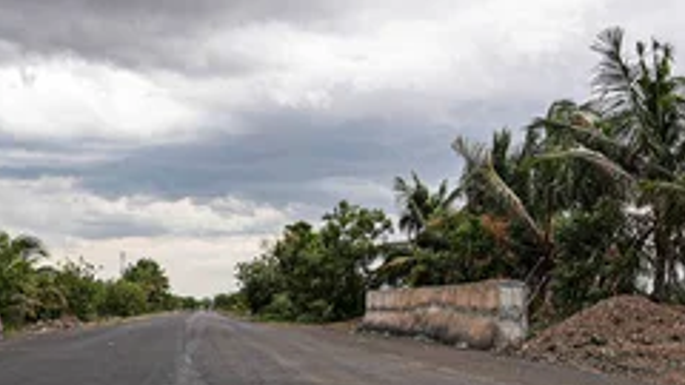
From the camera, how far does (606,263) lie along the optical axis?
2312 centimetres

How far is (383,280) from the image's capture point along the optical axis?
39178mm

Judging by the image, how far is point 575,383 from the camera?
11.0 meters

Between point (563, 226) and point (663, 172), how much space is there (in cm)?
290

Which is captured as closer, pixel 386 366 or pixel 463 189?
pixel 386 366

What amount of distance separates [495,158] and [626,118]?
961 cm

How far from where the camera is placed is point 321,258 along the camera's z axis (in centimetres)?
4404

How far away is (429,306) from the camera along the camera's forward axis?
78.1ft

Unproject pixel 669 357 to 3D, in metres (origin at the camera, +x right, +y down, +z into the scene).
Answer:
(5.46, 2.91, 14.12)

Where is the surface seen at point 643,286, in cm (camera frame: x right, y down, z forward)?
(822, 278, 2329)

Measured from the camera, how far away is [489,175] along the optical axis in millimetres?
28404

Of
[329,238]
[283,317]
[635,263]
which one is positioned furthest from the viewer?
[283,317]

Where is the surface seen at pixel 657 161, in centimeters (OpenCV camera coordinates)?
(843, -68, 2345)

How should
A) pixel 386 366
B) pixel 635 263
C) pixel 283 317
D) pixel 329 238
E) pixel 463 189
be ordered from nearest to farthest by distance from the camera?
pixel 386 366, pixel 635 263, pixel 463 189, pixel 329 238, pixel 283 317

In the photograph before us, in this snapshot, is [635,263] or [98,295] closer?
[635,263]

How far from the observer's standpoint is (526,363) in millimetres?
14811

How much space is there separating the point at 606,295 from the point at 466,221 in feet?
21.3

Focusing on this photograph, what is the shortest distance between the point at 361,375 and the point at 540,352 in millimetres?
6837

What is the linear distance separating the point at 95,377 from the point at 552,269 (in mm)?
19558

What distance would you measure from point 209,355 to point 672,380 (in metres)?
8.02

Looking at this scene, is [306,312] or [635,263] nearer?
[635,263]

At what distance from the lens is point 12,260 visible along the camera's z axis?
3300cm

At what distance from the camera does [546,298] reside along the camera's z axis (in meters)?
26.3
